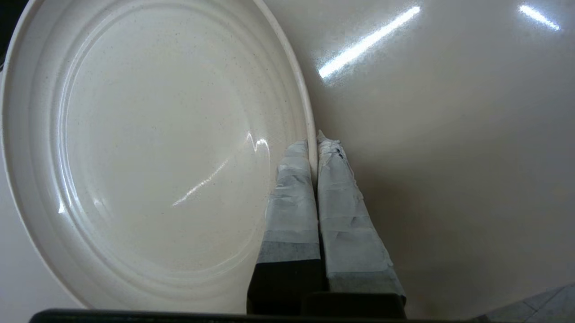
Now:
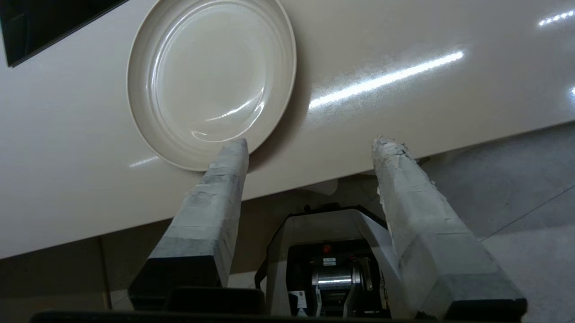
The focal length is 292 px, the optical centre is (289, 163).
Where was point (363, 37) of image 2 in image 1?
[370, 103]
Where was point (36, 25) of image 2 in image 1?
out of view
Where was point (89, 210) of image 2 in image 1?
out of view
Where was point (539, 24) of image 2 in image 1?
out of view
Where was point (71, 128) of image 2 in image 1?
out of view
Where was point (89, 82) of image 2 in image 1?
out of view
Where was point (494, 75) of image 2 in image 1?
out of view
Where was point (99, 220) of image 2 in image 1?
out of view
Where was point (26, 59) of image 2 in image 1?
out of view
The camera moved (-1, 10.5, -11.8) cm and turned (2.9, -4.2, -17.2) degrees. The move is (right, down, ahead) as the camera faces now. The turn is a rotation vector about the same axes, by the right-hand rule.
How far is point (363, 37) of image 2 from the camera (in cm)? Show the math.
Same point in image 1: (370, 103)
Lens distortion: small
Without the rotation = (370, 103) rotated by (-2.9, 4.2, 17.2) degrees = (405, 147)
Disparity in y = 147 - 37 = 110 px
Pixels from centre = 147 - 163 = -16 px
Depth = (focal length * move down - pixels from centre * move ahead) / disparity = (292 * 10.5 - (-16) * (-11.8)) / 110 = (3066 - 188.8) / 110 = 2877.2 / 110 = 26.2 cm
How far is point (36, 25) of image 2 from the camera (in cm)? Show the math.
Same point in image 1: out of view, so can't triangulate
Depth ≈ 40.2 cm
